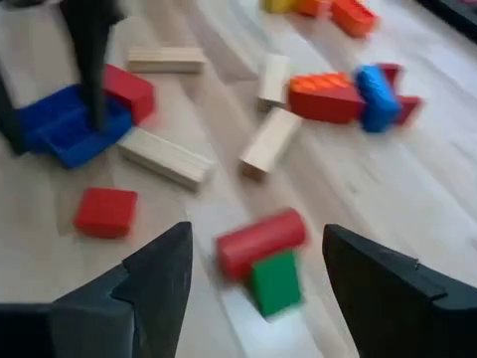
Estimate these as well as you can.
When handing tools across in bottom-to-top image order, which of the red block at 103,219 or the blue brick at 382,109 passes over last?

the blue brick

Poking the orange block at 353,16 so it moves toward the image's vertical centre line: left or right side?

right

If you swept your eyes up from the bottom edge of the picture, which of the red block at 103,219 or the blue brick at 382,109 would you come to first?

the red block

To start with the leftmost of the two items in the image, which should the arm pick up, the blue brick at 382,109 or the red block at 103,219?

the red block

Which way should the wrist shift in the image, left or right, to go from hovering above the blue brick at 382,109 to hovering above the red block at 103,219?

left

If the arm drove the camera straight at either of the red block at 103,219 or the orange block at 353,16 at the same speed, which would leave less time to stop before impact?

the red block

